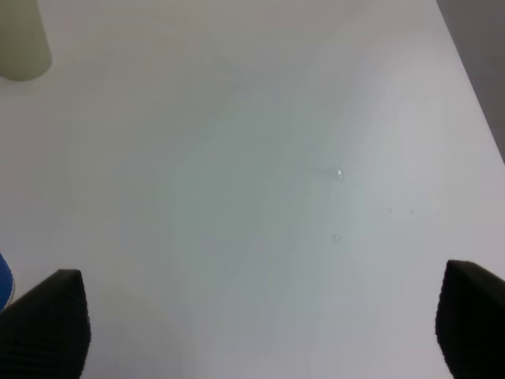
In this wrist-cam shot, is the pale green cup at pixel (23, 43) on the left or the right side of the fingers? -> left
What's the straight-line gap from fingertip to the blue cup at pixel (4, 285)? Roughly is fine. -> 27 centimetres
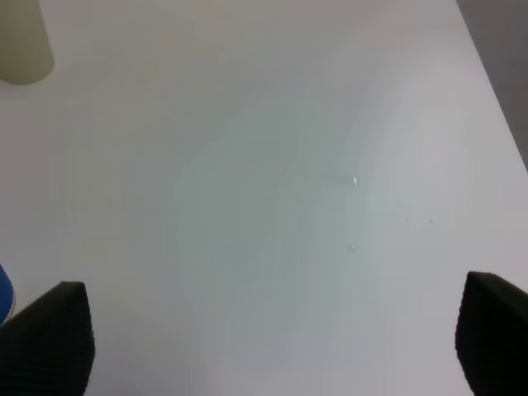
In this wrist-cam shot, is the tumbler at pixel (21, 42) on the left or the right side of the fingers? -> left
